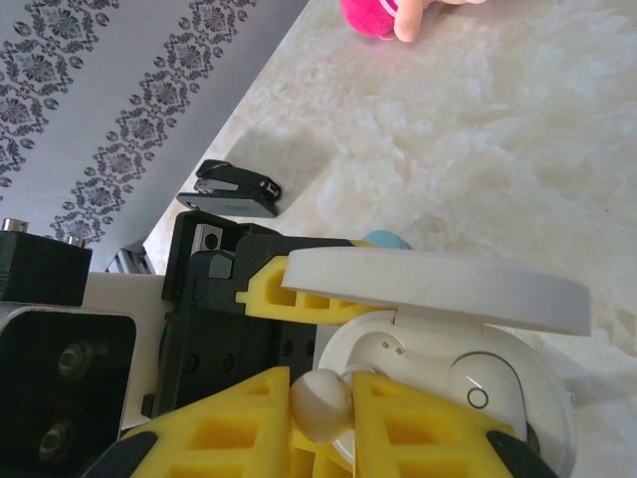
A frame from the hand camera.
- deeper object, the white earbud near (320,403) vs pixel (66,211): pixel (66,211)
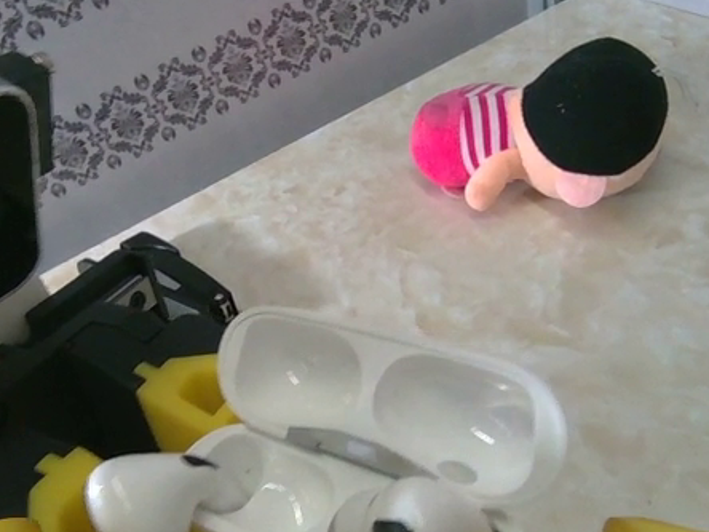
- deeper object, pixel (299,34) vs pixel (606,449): pixel (299,34)
